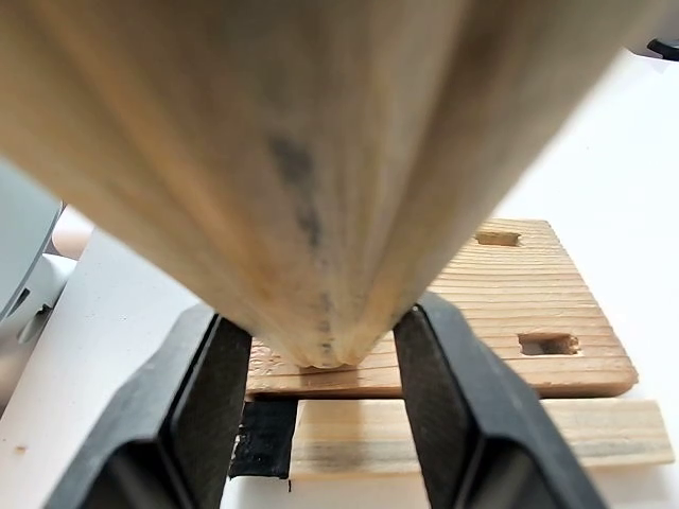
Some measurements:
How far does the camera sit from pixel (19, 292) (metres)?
0.173

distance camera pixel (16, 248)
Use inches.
6.9

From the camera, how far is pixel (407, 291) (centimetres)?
6.4

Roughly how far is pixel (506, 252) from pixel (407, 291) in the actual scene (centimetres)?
13.4

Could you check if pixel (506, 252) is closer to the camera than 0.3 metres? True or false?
true

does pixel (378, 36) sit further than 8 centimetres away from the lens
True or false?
false

